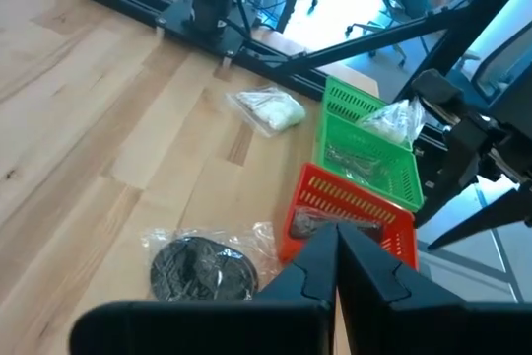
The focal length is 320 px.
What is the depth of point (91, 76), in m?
0.384
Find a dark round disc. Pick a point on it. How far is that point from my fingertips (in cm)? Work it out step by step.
Where the fingertips would meet: pixel (340, 236), depth ≈ 11.0 cm
Dark round disc: pixel (202, 270), depth ≈ 29.1 cm
Ahead = object depth - fingertip depth = 29.1 - 11.0 = 18.1 cm
Right of the fingertips ≈ -10.9 cm
Down from the fingertips ≈ 6.3 cm
Distance = √(ahead² + right² + down²) = √(18.1² + (-10.9)² + 6.3²) = 22.0 cm
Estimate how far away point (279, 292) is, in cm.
6.0
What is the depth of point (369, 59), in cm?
299.8
